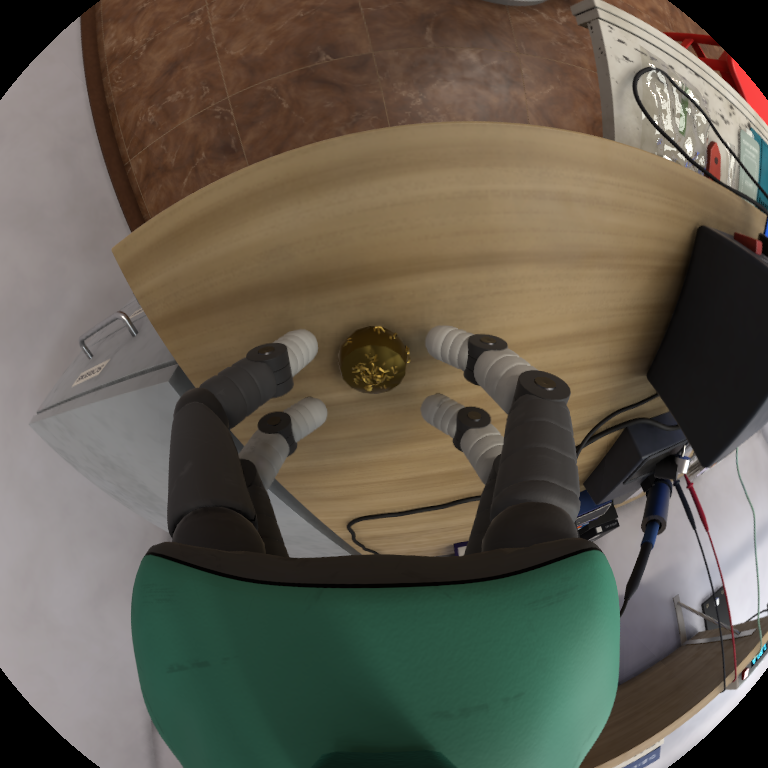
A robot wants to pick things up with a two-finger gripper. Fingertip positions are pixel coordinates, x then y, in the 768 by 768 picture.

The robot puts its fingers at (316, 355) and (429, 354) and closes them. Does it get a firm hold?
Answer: Yes

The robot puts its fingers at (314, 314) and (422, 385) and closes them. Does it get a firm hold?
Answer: Yes

